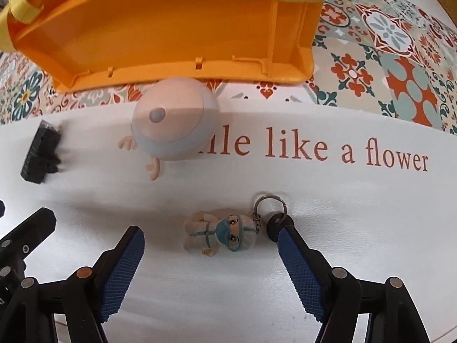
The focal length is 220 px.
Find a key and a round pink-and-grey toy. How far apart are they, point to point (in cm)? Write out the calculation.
Key: at (225, 234), depth ≈ 13.7 cm
Round pink-and-grey toy: at (174, 123), depth ≈ 14.9 cm
Gap across the image ≈ 8.2 cm
Depth gap = 14.9 − 13.7 = 1.2 cm
Distance = √(gap across the image² + depth gap²) = √(8.2² + 1.2²) = 8.3 cm
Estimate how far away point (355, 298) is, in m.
0.053
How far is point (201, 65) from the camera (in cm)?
17.5
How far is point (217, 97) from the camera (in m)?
0.183
